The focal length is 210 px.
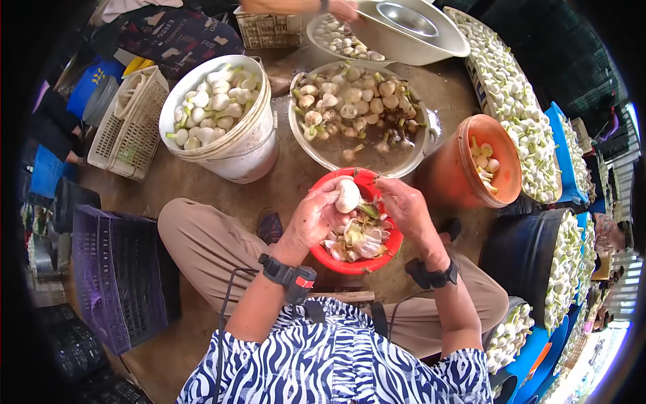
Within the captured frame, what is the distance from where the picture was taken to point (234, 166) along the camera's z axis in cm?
53.2

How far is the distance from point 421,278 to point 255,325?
1.048 ft

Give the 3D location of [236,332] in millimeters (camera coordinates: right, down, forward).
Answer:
(-175, 223, 292)

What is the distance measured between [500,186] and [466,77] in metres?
1.01

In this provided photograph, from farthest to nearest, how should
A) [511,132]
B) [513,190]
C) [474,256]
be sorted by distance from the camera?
1. [474,256]
2. [511,132]
3. [513,190]

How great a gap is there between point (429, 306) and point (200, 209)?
57.7 cm

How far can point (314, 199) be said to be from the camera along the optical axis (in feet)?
1.11

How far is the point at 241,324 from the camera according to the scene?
0.30m

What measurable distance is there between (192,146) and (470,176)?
2.486ft

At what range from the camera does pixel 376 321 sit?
42.1 cm

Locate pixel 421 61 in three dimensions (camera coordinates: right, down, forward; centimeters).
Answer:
(29.6, -49.8, 51.3)

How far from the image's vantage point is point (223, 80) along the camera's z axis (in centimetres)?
41.2

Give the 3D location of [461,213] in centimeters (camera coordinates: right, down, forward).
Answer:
(61.5, 2.1, 85.5)

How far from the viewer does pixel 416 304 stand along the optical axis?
0.45 metres

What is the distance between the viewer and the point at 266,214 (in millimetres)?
701

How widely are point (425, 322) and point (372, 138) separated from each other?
0.61 meters

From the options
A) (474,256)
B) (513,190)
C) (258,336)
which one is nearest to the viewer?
(258,336)

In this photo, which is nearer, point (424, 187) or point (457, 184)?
point (457, 184)

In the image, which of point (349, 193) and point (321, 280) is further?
point (321, 280)

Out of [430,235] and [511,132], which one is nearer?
[430,235]

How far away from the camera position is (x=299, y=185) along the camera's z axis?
2.576 feet

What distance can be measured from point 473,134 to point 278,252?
78.6 cm

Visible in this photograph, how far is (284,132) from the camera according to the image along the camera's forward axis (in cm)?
78.5
